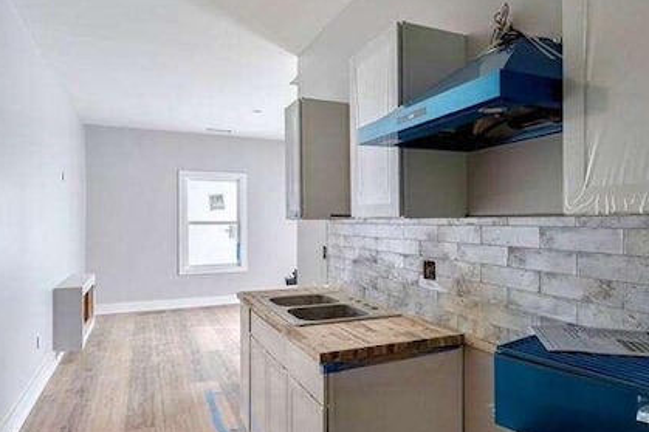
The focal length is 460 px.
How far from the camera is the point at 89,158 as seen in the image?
24.5 ft

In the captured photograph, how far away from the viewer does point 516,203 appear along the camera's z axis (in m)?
1.71

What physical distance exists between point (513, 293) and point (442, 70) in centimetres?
96

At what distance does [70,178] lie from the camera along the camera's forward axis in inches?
237

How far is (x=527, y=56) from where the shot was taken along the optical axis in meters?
1.22

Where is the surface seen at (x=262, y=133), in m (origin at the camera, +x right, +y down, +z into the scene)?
(-0.98, -1.35, 7.83)

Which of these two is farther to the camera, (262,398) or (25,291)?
(25,291)

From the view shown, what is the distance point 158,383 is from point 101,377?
2.07 feet

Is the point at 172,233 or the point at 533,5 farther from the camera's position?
the point at 172,233

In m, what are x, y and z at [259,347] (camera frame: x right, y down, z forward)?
(-0.36, 0.75, 2.69)

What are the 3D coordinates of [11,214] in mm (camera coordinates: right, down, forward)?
(-2069, -7, 3369)

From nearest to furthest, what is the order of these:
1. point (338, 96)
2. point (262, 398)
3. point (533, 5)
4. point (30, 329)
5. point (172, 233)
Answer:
point (533, 5) < point (262, 398) < point (338, 96) < point (30, 329) < point (172, 233)

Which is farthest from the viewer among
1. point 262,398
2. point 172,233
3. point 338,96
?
point 172,233

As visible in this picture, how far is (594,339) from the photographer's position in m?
1.13

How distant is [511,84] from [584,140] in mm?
233

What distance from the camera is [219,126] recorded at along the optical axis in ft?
23.9

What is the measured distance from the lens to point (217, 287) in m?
8.03

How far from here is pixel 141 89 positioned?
5421 mm

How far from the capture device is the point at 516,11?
1.72 m

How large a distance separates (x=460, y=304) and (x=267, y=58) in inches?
121

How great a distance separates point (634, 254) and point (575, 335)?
0.32 m

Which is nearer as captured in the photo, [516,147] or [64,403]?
[516,147]

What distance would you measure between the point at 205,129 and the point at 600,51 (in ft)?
23.2
